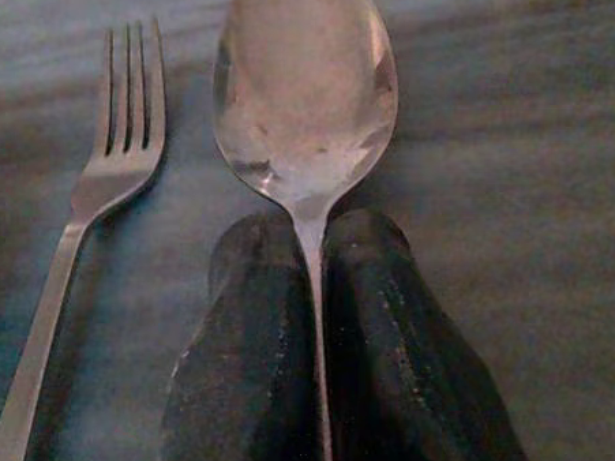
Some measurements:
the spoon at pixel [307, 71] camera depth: 12.2 cm
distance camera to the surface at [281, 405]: 6.0 cm
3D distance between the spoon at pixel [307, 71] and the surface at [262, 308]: 6.9 cm
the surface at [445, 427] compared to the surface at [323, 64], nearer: the surface at [445, 427]
